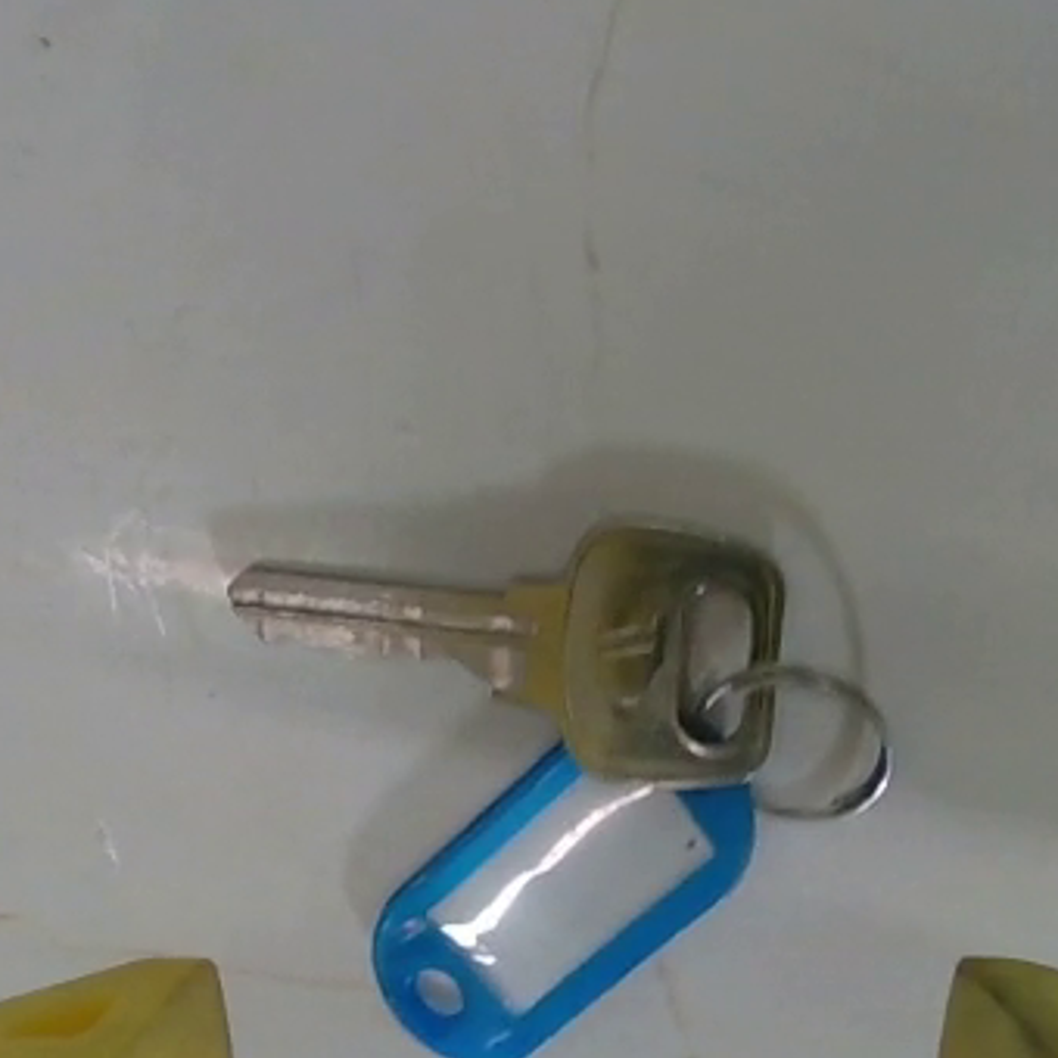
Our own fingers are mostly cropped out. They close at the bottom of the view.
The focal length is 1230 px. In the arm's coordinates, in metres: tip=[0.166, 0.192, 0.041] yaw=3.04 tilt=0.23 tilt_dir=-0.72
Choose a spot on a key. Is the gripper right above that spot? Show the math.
Key: pixel (592, 645)
Going straight down, the gripper lands at: (640, 831)
Error right in the picture ≈ -0.004 m
Error up in the picture ≈ 0.021 m
Picture right, in the arm's axes = (cos(yaw), sin(yaw)) = (cos(3.04), sin(3.04)) = (-0.995, 0.101)
Picture up, in the arm's axes = (-sin(yaw), cos(yaw)) = (-0.101, -0.995)
Move = error right * picture right + error up * picture up = -0.004 * (-0.995, 0.101) + 0.021 * (-0.101, -0.995) = (0.002, -0.021) m
Target = tip + move = (0.166, 0.192) + (0.002, -0.021) = (0.168, 0.171) m
Length of the move = sqrt(0.002^2 + (-0.021)^2) = 0.021 m
Lined up (within 0.02 m)? 0.021 >= 0.02, so no
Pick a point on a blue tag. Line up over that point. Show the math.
Blue tag: pixel (580, 872)
Going straight down, the gripper lands at: (640, 831)
Error right in the picture ≈ -0.005 m
Error up in the picture ≈ -0.006 m
Picture right, in the arm's axes = (cos(yaw), sin(yaw)) = (cos(3.04), sin(3.04)) = (-0.995, 0.101)
Picture up, in the arm's axes = (-sin(yaw), cos(yaw)) = (-0.101, -0.995)
Move = error right * picture right + error up * picture up = -0.005 * (-0.995, 0.101) + (-0.006) * (-0.101, -0.995) = (0.006, 0.005) m
Target = tip + move = (0.166, 0.192) + (0.006, 0.005) = (0.172, 0.197) m
Length of the move = sqrt(0.006^2 + 0.005^2) = 0.008 m
Lined up to begin with (within 0.02 m)? 0.008 < 0.02, so yes
